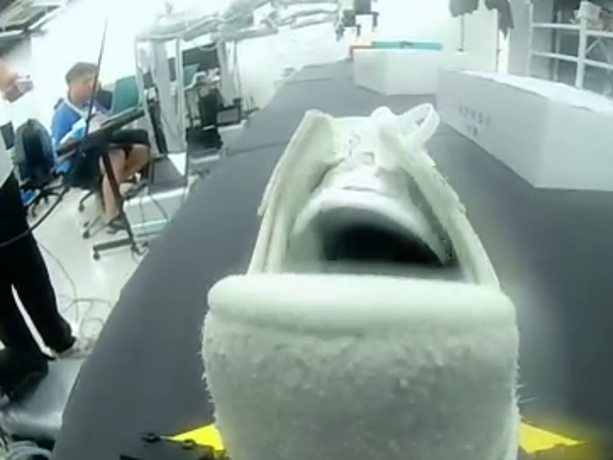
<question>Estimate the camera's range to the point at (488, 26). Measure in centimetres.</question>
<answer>363.1 centimetres</answer>
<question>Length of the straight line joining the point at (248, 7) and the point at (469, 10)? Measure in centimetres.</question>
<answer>339.1 centimetres</answer>
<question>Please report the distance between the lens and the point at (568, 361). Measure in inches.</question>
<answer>5.4 inches</answer>
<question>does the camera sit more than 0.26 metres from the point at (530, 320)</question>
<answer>No</answer>
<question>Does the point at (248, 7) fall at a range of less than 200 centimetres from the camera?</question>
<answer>Yes</answer>
